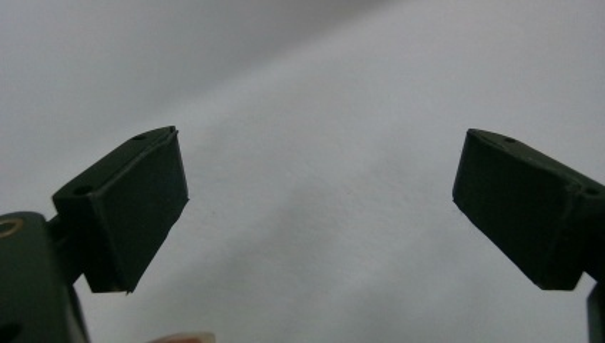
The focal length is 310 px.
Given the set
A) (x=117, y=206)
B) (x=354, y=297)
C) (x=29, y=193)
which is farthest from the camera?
(x=29, y=193)

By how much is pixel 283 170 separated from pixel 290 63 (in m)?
0.07

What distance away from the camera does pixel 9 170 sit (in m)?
0.16

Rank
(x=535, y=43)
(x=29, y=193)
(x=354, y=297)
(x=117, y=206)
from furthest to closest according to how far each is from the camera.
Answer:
(x=535, y=43) > (x=29, y=193) > (x=354, y=297) > (x=117, y=206)

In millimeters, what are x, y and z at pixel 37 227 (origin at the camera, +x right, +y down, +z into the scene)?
(-52, 11, 61)

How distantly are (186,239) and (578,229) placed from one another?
13.5 centimetres

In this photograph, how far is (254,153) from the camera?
156 mm

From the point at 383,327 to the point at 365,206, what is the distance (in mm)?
51

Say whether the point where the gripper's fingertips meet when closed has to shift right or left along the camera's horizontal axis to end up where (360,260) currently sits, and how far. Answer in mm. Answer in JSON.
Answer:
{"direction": "right", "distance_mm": 20}

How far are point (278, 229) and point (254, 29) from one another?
0.412ft

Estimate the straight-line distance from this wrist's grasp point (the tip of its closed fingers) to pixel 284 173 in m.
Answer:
0.05

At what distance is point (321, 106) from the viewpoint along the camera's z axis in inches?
6.56

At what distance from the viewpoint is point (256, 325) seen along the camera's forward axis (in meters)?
0.12

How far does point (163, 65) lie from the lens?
0.595 feet

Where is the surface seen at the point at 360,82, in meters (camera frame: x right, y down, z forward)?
(0.032, -0.050, 0.172)

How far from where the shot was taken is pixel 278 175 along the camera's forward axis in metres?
0.15

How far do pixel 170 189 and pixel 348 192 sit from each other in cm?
8.3

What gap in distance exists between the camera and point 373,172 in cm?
15.0

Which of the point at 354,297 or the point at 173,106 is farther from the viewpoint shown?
the point at 173,106

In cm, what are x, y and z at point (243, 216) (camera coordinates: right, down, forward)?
(-2.8, 2.1, 14.4)

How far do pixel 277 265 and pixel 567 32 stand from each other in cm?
21.3

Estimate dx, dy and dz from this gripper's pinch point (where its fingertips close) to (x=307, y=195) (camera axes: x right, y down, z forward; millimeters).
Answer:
(-2, 16, 39)

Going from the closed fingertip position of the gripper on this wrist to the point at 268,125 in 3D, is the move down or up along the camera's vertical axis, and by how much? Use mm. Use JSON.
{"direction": "up", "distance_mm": 20}

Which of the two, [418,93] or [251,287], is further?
[418,93]

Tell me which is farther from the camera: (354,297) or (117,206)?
(354,297)

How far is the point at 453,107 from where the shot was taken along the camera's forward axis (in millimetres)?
164

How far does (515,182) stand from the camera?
7.2 cm
